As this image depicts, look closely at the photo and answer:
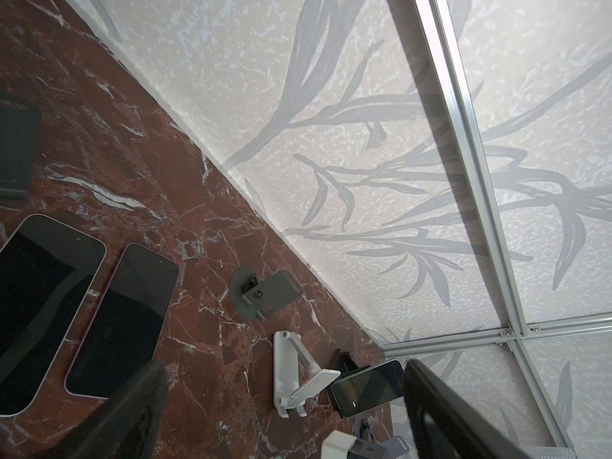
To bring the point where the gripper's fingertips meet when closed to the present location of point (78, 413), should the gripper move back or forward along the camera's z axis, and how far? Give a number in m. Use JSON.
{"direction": "forward", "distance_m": 0.119}

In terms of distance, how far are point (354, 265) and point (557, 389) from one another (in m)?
0.567

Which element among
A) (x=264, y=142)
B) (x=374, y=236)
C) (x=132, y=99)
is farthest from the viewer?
(x=374, y=236)

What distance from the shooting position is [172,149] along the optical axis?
400 mm

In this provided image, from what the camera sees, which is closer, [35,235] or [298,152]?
[35,235]

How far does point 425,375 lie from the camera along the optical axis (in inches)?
3.36

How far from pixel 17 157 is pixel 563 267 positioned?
939 mm

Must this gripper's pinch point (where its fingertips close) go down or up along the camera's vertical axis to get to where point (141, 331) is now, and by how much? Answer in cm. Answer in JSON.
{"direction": "down", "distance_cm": 5.5}

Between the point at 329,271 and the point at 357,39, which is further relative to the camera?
the point at 329,271

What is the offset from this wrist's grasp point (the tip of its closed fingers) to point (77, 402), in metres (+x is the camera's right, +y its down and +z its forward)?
(-0.197, 0.094, 0.121)

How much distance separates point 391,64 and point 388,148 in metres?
0.130

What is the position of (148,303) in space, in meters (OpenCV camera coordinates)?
(-0.184, 0.081, 0.286)

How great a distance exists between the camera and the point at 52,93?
27.5 centimetres

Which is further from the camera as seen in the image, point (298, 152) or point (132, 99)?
point (298, 152)

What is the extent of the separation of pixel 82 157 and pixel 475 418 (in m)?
0.392

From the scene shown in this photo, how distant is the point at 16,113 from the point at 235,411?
0.382 m

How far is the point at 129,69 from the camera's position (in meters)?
0.383

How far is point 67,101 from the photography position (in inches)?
11.27

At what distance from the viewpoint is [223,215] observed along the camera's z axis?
1.482ft

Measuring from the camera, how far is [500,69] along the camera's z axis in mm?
390

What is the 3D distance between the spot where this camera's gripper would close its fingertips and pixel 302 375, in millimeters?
459

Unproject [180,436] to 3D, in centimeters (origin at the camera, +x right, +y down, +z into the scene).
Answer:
(-14.2, 21.7, 27.9)

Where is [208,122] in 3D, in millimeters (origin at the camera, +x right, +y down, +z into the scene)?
(-183, -186, 466)

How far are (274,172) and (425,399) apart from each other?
0.484 meters

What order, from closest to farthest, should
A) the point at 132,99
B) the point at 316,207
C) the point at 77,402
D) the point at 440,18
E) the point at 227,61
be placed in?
the point at 77,402 → the point at 440,18 → the point at 132,99 → the point at 227,61 → the point at 316,207

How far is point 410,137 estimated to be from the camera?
46.2cm

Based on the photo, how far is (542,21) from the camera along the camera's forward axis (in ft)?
1.161
